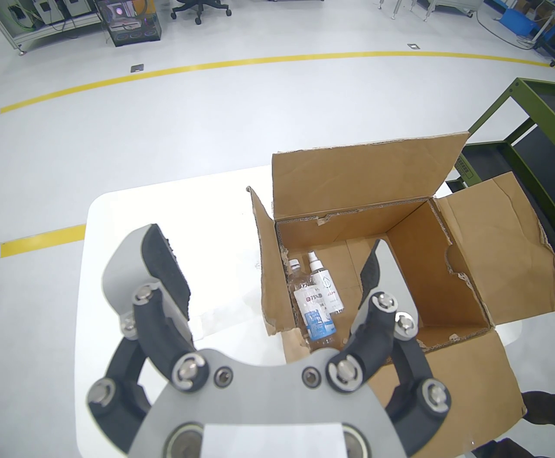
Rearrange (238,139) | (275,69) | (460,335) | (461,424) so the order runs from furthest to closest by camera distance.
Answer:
(275,69)
(238,139)
(460,335)
(461,424)

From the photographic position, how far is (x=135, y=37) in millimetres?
1920

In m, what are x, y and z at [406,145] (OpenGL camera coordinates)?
(0.190, 0.120, -0.281)

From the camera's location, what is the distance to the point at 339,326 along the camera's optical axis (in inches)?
16.81

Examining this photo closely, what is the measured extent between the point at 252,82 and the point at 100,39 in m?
1.85

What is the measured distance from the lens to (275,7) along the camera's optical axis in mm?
2403

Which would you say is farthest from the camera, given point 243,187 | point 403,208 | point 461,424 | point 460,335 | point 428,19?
point 428,19

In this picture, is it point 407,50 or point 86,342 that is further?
point 407,50

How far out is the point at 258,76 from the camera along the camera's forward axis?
69.83 inches

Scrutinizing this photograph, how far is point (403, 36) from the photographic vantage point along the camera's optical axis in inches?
88.77

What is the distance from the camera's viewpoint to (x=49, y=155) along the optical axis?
1341 millimetres

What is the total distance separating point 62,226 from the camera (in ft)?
3.74

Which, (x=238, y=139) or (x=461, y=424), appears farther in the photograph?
(x=238, y=139)

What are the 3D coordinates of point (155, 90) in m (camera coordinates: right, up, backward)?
(-0.953, 1.173, -1.649)

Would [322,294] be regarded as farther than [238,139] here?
No

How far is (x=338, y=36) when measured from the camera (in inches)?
84.68

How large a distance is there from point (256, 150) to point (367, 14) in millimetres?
2830

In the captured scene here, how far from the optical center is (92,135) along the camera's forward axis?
142.6 centimetres

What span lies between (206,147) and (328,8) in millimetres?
2785

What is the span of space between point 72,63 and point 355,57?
2788 millimetres

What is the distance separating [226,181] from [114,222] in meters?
0.30

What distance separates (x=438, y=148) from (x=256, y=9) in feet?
10.95

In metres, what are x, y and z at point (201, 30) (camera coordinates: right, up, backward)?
(-0.736, 2.163, -2.083)
